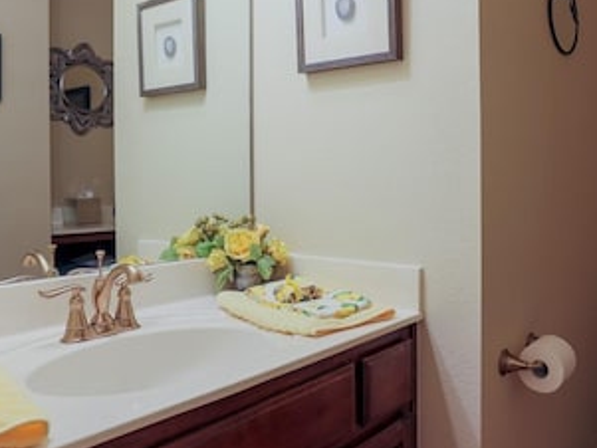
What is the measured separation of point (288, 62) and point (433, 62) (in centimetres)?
50

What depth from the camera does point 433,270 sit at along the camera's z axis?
133cm

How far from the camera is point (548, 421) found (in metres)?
1.59

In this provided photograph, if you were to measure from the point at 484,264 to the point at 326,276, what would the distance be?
471 millimetres

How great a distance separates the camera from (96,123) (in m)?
1.52

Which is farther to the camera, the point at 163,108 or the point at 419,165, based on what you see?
the point at 163,108

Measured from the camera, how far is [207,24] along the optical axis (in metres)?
1.72

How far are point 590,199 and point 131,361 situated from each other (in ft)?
5.03

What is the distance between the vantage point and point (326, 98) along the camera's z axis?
1536mm

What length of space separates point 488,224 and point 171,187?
927 millimetres

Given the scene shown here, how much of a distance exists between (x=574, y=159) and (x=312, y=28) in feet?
3.10

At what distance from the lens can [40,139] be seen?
4.66 feet

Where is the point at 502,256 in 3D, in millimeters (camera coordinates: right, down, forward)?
(514, 81, 1315)

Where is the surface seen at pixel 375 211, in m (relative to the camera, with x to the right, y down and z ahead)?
(0.21, -0.04, 1.43)

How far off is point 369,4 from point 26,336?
1.10 m

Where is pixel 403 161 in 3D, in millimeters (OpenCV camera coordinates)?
(272, -160, 1361)

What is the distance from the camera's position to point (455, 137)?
1.25 meters

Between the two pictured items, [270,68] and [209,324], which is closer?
[209,324]

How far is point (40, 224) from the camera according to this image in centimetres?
141

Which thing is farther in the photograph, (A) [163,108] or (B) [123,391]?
(A) [163,108]

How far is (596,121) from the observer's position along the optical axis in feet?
6.08
